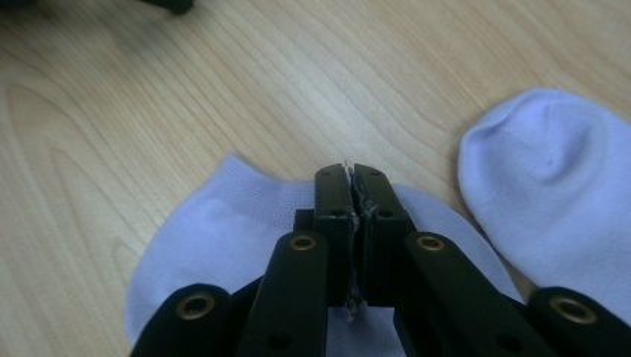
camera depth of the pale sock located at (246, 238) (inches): 4.7
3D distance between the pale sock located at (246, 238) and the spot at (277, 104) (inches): 2.3
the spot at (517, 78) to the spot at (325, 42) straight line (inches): 3.5
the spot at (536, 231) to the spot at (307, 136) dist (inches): 3.8
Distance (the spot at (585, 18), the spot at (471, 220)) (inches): 4.7
